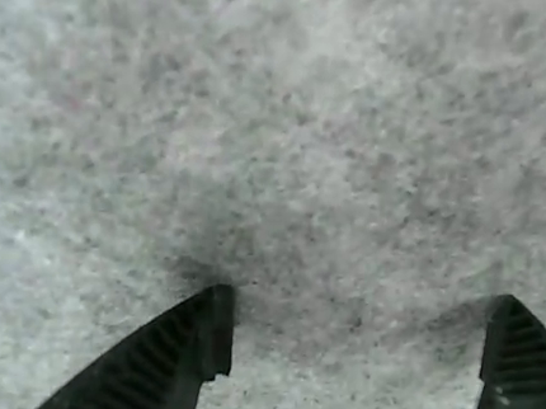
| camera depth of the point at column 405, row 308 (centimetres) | 13.5 |
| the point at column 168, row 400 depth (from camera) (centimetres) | 9.5 |
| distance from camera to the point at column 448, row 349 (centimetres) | 14.5 |
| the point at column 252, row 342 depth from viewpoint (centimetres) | 14.2 |
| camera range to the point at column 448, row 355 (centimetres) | 14.6 |
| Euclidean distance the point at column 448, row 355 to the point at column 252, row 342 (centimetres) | 4.9 |
